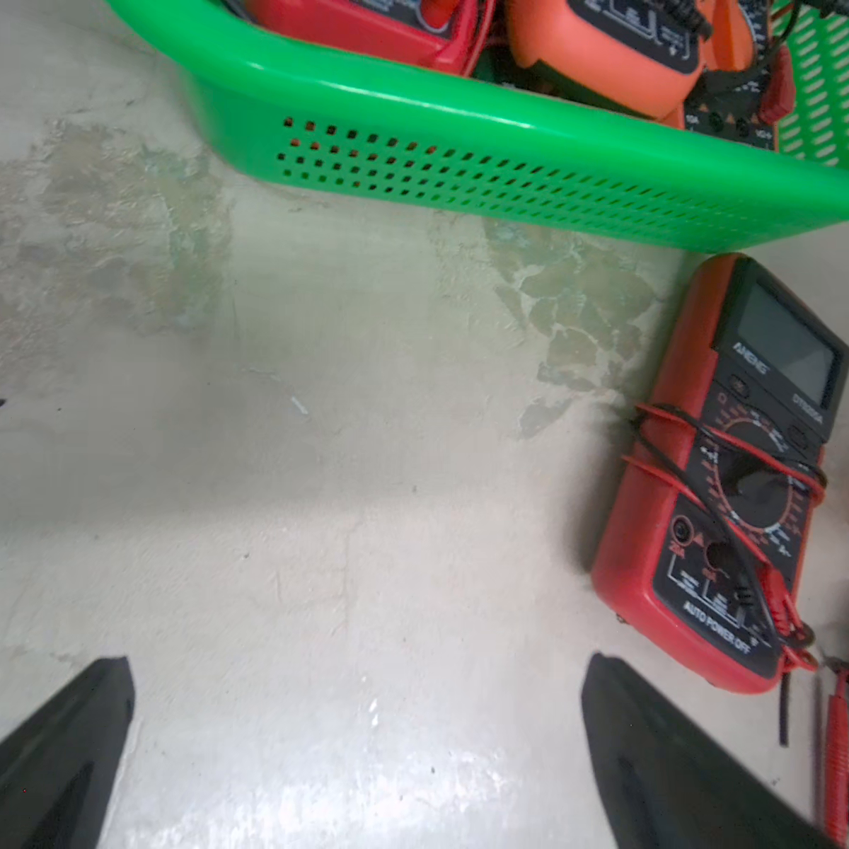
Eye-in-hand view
The range from the camera to the dark multimeter is 22.9 cm.
